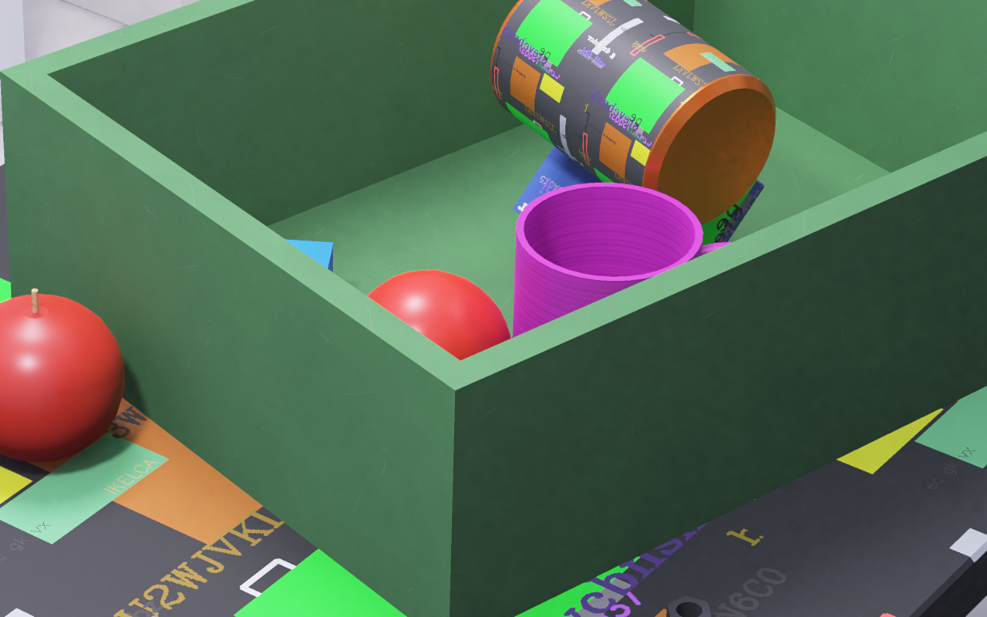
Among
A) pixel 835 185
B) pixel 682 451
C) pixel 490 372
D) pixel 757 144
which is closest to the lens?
pixel 490 372

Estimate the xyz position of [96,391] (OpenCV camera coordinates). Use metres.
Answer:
(-0.160, 0.033, 1.541)

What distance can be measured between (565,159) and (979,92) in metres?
0.188

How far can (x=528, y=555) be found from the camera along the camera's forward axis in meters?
1.480

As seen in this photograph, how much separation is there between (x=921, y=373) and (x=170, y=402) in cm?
31.3

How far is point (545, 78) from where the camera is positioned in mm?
1624

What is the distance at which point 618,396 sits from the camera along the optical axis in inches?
57.97

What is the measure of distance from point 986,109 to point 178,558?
43.8 cm

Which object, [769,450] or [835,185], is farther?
[835,185]

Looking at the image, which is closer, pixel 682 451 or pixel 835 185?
pixel 682 451

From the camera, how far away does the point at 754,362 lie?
152.0cm

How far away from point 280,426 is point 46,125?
172 mm

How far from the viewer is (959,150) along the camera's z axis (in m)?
1.565

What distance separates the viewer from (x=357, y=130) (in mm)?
1734

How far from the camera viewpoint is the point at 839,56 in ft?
5.835

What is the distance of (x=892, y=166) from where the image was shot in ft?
5.823

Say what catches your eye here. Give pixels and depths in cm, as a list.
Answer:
- can [635,99]: 159.2 cm

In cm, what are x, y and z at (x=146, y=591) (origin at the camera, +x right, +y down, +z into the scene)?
(-13.6, 11.1, 149.8)
